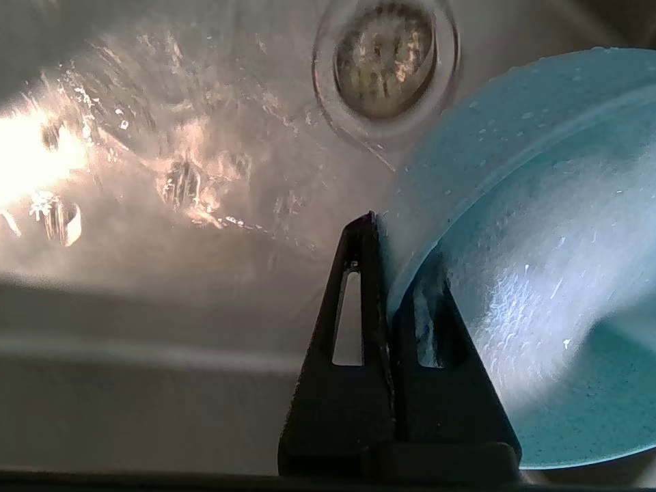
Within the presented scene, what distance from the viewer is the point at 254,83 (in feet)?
0.93

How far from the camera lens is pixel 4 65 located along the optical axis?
0.751ft

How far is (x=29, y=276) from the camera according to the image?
0.916 feet

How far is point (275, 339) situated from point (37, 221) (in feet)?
0.64

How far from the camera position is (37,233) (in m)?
0.27

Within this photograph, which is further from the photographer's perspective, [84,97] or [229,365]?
[229,365]

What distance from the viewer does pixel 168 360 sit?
1.127 ft

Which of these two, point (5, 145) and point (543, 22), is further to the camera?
point (543, 22)

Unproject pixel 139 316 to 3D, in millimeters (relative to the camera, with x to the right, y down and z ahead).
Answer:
(-136, 51, 321)

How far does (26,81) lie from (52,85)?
0.01 metres

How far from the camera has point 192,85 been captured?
0.27 metres

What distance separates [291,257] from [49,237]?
0.534 ft

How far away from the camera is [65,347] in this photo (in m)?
0.31

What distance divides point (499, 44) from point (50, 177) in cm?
32.8

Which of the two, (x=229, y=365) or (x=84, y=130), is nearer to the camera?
(x=84, y=130)

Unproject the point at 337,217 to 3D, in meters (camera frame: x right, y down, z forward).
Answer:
(0.007, -0.022, 0.352)

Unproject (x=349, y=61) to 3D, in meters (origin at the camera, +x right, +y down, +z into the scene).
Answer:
(0.015, -0.125, 0.303)

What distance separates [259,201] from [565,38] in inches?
11.28

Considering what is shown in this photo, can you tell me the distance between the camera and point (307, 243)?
35.1cm

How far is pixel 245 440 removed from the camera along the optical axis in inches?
12.39

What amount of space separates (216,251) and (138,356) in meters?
0.10
